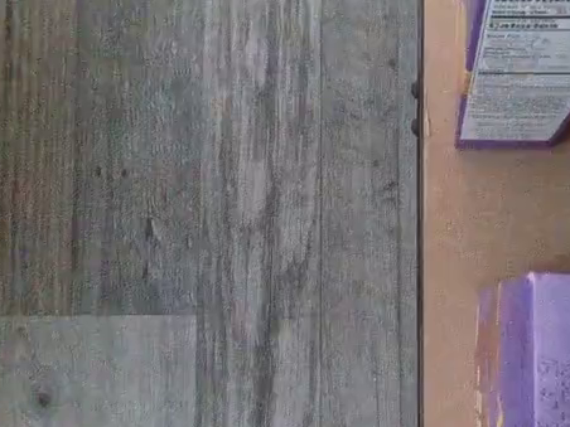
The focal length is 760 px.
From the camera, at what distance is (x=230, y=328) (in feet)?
1.51

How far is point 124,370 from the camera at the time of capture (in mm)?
470

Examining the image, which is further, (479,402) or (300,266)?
(300,266)

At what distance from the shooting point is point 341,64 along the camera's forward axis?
18.45 inches

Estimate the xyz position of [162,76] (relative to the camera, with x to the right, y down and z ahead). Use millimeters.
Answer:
(-77, -86, 488)

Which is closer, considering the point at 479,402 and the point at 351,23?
the point at 479,402

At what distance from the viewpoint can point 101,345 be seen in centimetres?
47.4

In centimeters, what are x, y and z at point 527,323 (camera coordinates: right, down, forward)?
(5.8, 2.6, 17.6)

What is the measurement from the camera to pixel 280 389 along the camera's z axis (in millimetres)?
451

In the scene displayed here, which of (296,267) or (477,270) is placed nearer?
(477,270)

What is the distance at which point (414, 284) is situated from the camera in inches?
17.51

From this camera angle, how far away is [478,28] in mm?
215

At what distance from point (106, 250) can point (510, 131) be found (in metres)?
0.26

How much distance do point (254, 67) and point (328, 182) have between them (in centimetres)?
8.6

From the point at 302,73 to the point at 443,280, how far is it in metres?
0.17

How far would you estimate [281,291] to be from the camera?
0.46 meters

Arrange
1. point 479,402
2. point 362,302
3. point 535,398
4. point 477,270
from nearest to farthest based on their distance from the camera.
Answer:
point 535,398 < point 479,402 < point 477,270 < point 362,302

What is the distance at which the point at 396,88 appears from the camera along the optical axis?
0.46 meters

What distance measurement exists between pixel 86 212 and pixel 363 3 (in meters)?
0.22

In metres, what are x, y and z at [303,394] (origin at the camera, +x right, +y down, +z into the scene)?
(0.011, 0.108, 0.448)

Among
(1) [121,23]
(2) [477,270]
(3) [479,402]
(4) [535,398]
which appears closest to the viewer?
(4) [535,398]

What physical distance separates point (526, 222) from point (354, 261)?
11.6 cm

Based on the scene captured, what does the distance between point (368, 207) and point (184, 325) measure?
133mm
